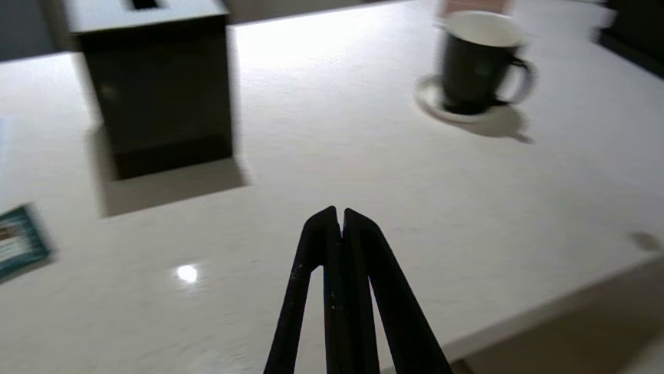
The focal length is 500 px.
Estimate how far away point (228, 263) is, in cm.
44.7
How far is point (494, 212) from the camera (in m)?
0.505
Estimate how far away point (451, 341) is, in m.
0.400
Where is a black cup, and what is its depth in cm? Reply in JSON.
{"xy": [482, 31], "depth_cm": 57.9}
